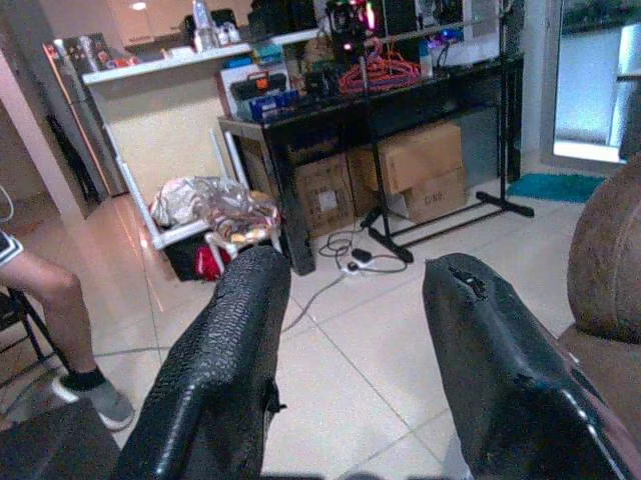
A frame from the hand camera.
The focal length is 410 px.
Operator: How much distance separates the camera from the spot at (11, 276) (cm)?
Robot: About 104.9 cm from the camera.
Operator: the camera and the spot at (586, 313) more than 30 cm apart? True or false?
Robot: True
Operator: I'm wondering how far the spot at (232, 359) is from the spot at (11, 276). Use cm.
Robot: About 127.0 cm apart.
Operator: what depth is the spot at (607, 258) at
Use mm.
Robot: The depth is 662 mm.
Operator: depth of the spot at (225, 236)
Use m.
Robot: About 1.673 m from the camera.
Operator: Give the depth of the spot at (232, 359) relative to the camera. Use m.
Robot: Close to 0.061 m.
